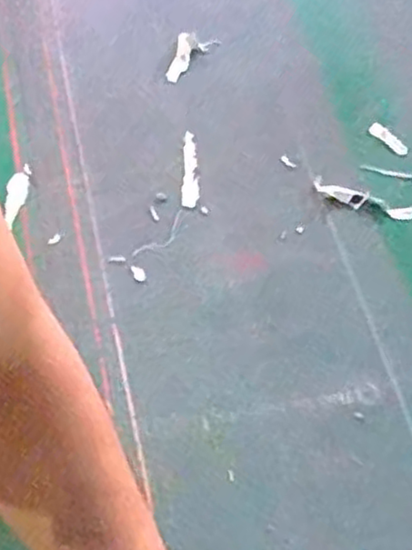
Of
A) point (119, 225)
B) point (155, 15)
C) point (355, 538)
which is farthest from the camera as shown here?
point (155, 15)

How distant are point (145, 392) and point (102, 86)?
0.327 meters

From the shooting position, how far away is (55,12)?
2.444 feet

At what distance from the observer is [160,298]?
607 mm

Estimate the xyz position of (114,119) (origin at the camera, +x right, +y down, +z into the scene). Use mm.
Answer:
(-93, -158, 686)

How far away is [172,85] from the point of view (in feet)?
2.355

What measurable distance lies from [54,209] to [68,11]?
0.267 meters

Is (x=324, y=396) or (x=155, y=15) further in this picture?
(x=155, y=15)

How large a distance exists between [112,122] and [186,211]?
128 millimetres

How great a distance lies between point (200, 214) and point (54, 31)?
283 mm

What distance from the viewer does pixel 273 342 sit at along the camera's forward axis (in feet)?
1.977

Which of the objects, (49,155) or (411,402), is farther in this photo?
(49,155)

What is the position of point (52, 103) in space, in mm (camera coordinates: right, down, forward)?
(-155, -174, 676)

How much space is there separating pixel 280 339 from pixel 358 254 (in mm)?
113

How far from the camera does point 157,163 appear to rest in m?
0.661

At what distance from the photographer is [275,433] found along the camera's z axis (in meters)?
0.571

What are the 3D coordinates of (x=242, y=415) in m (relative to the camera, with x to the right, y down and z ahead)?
(0.027, 0.111, 0.573)

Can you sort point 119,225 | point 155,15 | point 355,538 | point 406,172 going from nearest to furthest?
point 355,538 < point 119,225 < point 406,172 < point 155,15

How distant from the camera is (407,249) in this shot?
0.649 m

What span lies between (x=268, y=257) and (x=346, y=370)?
0.117 meters

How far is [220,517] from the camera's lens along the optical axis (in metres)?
0.539

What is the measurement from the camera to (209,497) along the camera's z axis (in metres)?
0.545

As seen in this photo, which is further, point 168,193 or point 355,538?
point 168,193
